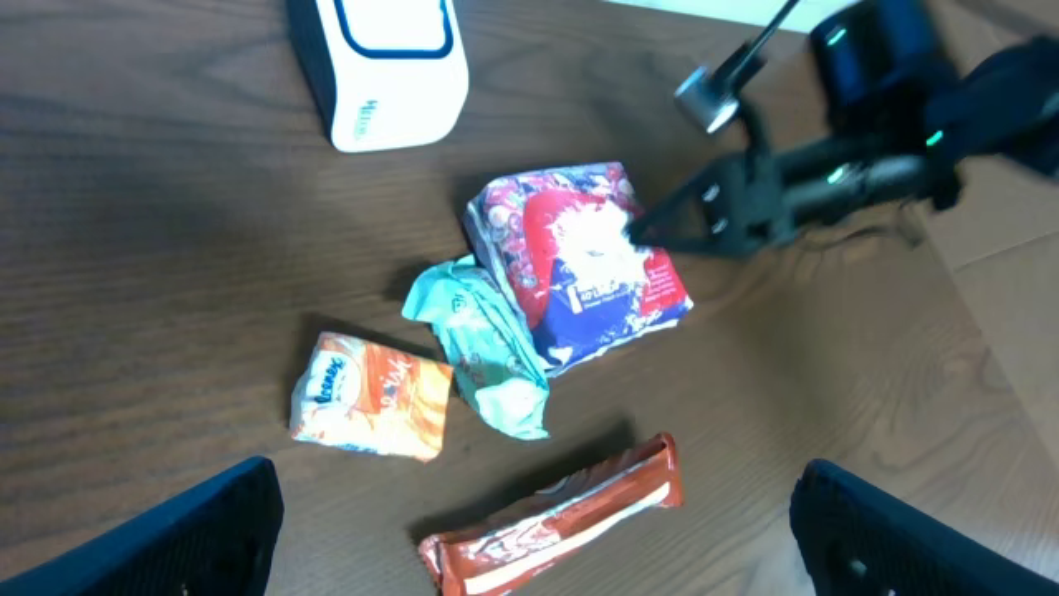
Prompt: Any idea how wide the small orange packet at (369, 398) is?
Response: 5.3 centimeters

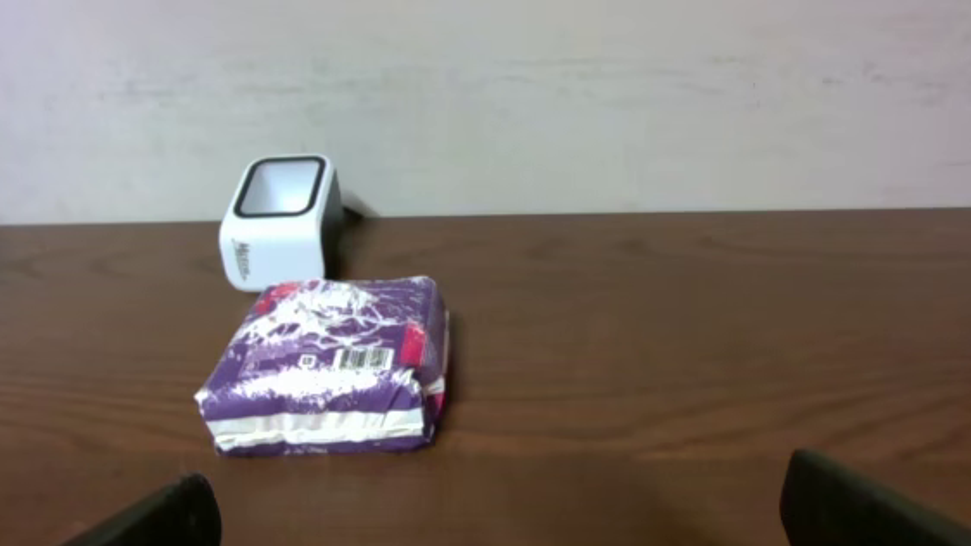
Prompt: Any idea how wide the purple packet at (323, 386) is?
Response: 13.0 centimeters

